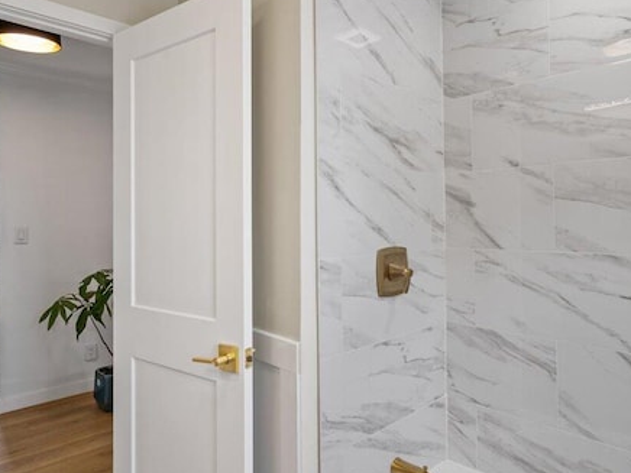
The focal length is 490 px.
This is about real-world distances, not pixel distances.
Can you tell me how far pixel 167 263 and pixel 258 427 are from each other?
0.62m

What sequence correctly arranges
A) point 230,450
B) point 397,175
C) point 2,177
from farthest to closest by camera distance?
point 2,177
point 397,175
point 230,450

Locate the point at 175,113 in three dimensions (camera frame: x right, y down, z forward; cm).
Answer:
(-46, -40, 163)

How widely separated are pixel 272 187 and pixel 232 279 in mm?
324

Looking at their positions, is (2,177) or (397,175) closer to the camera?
(397,175)

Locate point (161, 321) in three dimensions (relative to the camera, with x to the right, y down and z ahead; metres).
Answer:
(-0.52, 0.29, 1.67)

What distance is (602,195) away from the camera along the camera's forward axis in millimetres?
1472

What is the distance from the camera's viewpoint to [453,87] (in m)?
1.86

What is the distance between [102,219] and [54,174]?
48 centimetres

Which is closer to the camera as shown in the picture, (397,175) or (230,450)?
(230,450)

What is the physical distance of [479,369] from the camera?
181 cm

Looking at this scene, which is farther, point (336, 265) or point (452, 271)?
point (452, 271)

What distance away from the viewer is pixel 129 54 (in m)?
1.79

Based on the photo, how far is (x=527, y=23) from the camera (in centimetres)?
165

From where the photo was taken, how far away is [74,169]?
12.8 ft

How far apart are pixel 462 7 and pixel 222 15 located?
93 cm

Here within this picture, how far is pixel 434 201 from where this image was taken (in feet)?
6.07

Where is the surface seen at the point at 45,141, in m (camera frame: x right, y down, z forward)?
(-2.02, -0.71, 3.76)

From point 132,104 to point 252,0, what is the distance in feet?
1.85

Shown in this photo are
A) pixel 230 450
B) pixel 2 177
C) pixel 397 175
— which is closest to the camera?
pixel 230 450

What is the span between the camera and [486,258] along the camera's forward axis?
177 cm

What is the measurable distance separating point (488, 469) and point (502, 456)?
3.7 inches

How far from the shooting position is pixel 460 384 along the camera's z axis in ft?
6.12
